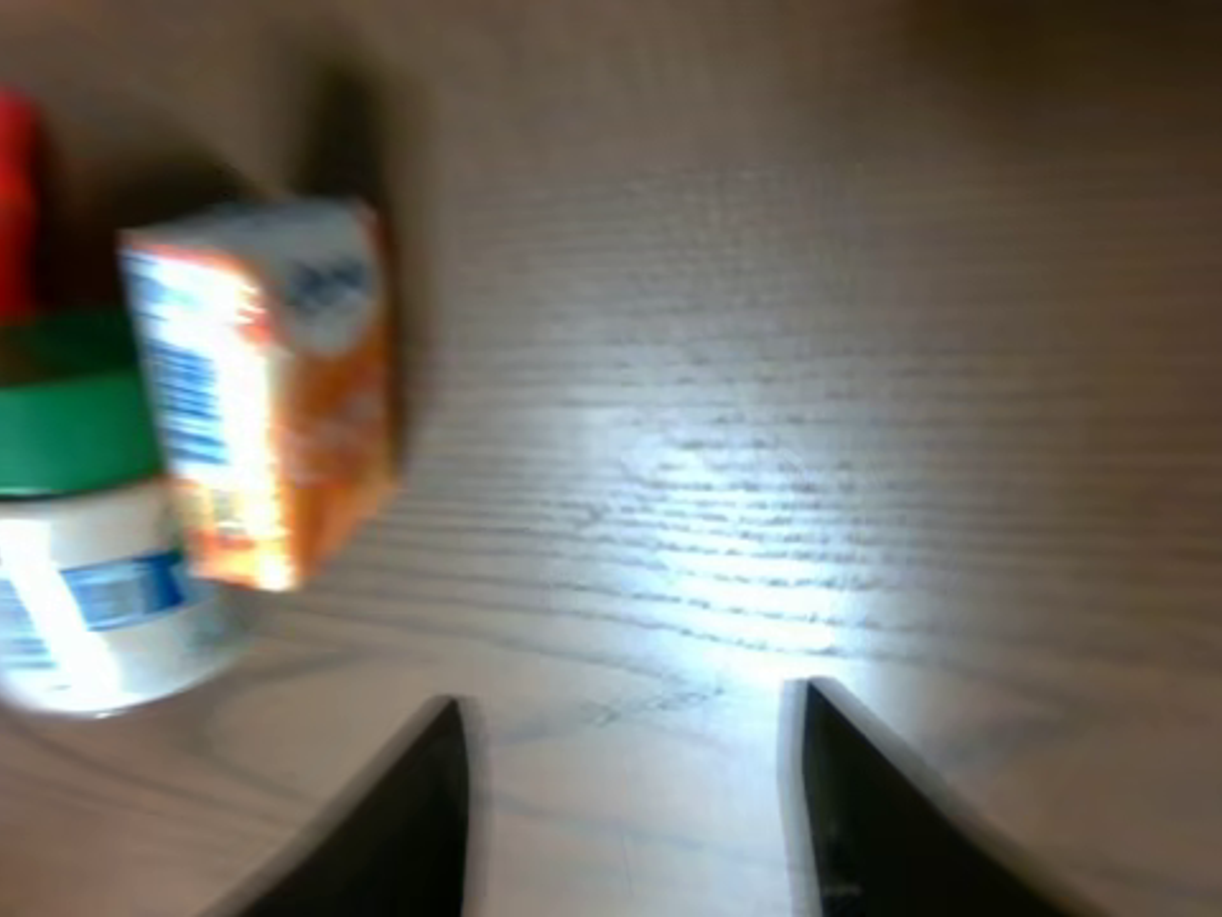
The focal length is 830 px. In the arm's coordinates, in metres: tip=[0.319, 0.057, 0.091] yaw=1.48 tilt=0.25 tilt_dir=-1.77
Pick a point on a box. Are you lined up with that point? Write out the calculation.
Box: at (266, 383)
Spot straight below the gripper: (732, 431)
Gap right in the picture: about -0.085 m
Gap up in the picture: about 0.019 m
Picture right, in the arm's axes = (cos(yaw), sin(yaw)) = (cos(1.48), sin(1.48)) = (0.091, 0.996)
Picture up, in the arm's axes = (-sin(yaw), cos(yaw)) = (-0.996, 0.091)
Move = gap right * picture right + gap up * picture up = -0.085 * (0.091, 0.996) + 0.019 * (-0.996, 0.091) = (-0.027, -0.083) m
New position = tip + move = (0.319, 0.057) + (-0.027, -0.083) = (0.292, -0.026) m
Distance to move = sqrt((-0.027)^2 + (-0.083)^2) = 0.087 m
Lined up (within 0.02 m)? 0.087 >= 0.02, so no
